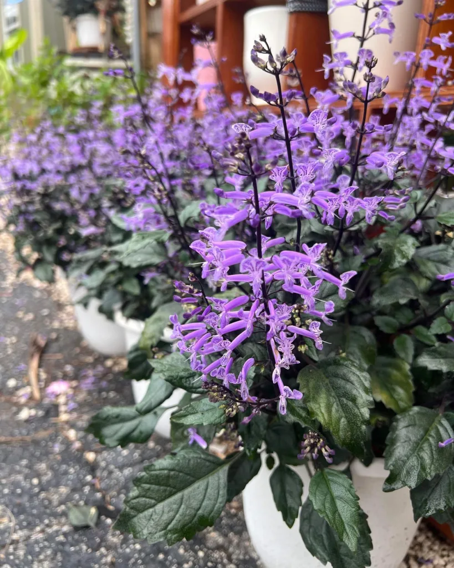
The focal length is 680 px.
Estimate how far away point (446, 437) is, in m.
0.415
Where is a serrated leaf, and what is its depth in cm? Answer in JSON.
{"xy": [175, 497], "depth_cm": 42.3}
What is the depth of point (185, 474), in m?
0.430
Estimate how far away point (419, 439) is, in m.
0.416
